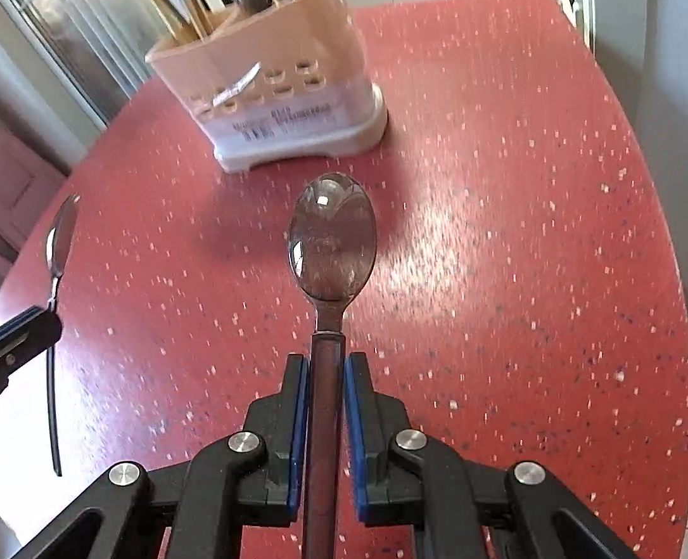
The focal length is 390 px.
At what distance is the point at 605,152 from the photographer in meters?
0.22

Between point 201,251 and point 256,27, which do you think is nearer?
point 256,27

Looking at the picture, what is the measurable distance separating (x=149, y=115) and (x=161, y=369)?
471mm

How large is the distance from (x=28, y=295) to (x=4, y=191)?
3.893ft

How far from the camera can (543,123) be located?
252 millimetres

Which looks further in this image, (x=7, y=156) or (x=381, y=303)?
(x=7, y=156)

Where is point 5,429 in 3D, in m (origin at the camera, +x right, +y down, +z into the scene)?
(-0.348, 0.161, 0.266)

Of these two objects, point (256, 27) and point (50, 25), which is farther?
point (50, 25)

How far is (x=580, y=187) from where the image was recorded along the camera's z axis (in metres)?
0.21

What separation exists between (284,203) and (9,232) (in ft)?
4.97

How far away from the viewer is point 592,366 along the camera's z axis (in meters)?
0.16

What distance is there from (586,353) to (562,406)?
30 mm

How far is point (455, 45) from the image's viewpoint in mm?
350

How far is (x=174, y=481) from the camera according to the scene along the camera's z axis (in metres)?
0.07

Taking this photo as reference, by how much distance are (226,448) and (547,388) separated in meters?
0.15

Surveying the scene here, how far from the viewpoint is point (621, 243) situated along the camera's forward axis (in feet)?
0.61

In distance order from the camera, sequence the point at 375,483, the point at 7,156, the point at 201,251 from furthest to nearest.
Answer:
the point at 7,156
the point at 201,251
the point at 375,483

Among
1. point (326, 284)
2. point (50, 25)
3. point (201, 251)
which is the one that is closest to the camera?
point (326, 284)

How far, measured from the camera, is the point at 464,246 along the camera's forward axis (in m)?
0.22

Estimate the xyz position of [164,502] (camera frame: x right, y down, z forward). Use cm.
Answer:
(-3.5, 4.4, 6.2)

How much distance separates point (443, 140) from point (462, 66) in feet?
0.39

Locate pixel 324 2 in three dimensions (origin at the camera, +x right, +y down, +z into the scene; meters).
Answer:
(-0.010, -0.171, 0.197)

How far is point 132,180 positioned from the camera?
0.42 meters
